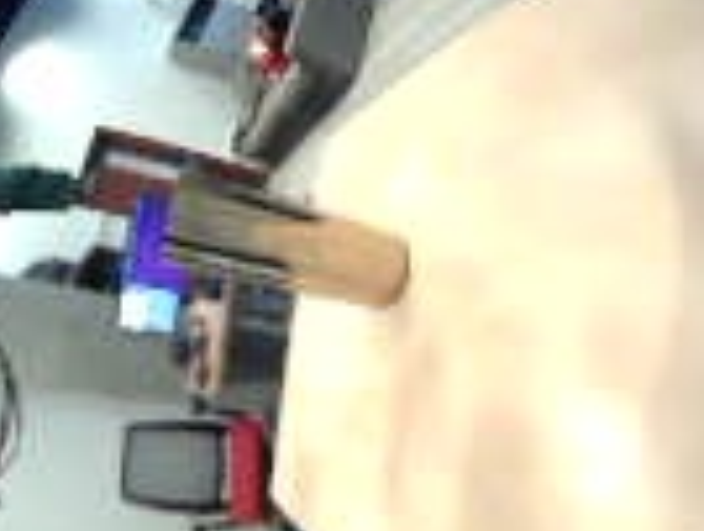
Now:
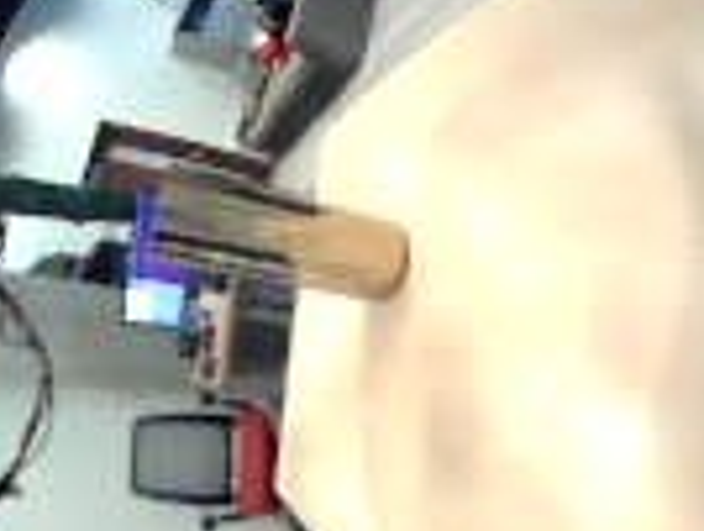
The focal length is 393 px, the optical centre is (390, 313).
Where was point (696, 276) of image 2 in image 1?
[688, 284]
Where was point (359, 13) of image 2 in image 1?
[358, 25]
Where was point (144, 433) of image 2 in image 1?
[136, 440]
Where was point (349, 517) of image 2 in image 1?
[349, 523]
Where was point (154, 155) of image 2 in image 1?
[148, 160]
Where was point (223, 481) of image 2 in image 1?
[214, 488]
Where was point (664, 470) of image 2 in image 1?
[659, 470]
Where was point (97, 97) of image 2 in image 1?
[94, 102]
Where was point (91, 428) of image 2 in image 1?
[83, 436]
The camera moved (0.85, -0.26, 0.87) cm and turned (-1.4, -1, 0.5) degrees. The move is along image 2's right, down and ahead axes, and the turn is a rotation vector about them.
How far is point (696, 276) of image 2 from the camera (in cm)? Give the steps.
Same point in image 1: (688, 284)
Lens distortion: too large to triangulate
Estimated depth ≈ 20.1 cm
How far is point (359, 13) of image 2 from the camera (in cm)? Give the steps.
Same point in image 1: (358, 25)
Lens distortion: too large to triangulate
Estimated depth ≈ 239.3 cm
